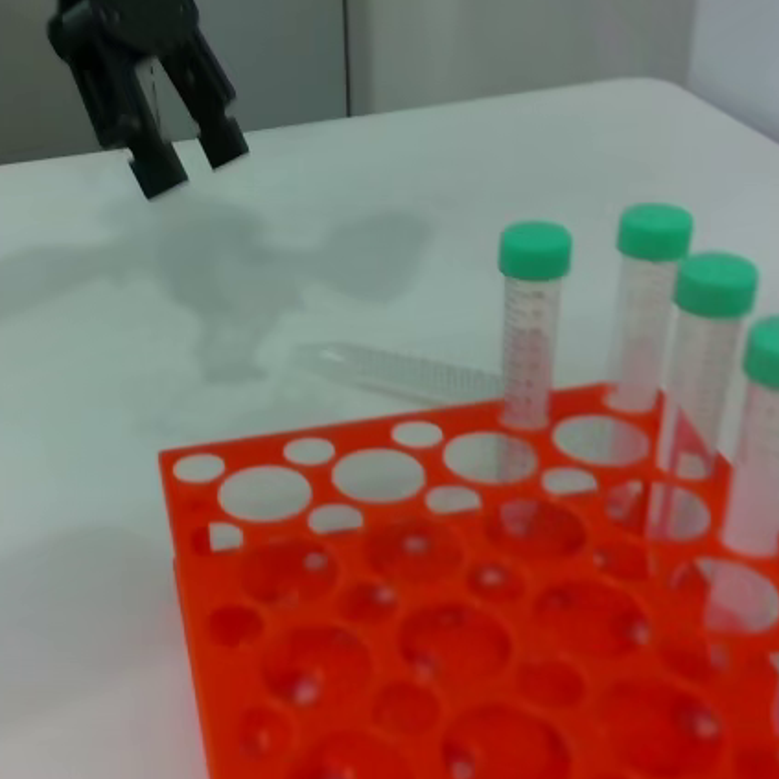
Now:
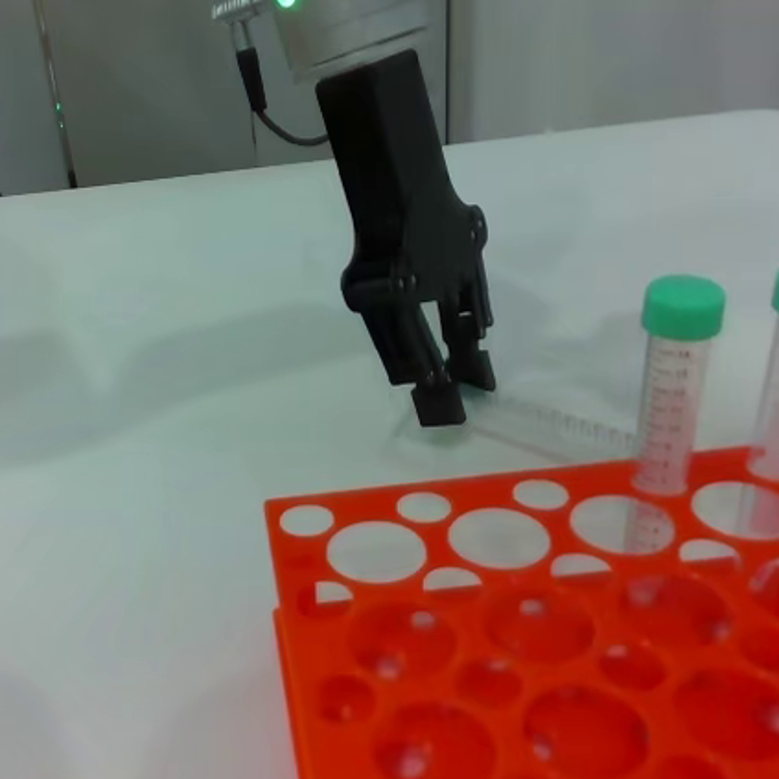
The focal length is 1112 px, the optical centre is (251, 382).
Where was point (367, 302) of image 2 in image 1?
moved
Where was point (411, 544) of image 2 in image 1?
[297, 485]
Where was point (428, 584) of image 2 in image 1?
[313, 521]
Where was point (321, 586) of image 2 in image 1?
[214, 528]
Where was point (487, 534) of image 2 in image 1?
[367, 473]
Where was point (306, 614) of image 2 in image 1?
[199, 553]
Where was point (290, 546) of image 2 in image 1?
[183, 491]
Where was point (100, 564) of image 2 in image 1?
[5, 527]
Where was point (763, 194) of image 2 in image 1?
[635, 157]
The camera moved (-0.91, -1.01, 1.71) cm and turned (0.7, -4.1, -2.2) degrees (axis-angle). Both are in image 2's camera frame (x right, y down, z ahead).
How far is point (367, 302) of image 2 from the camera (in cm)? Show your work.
In image 1: it moved, so can't triangulate
Depth by eye ≈ 44.4 cm
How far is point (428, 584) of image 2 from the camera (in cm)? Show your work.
In image 1: (313, 521)
Lens distortion: small
Without the rotation = (313, 521) rotated by (-0.7, 4.1, 2.2) degrees = (388, 540)
Parallax in y = 540 - 584 = -44 px
Pixels from centre = 540 - 382 = 158 px
Depth = (focal length · move down - pixels from centre · move ahead) / parallax = (1112 · (-1.01) - 158 · 1.71) / (-44) = (-1123.12 - 270.18) / (-44) = -1393.3 / (-44) = 31.7 cm
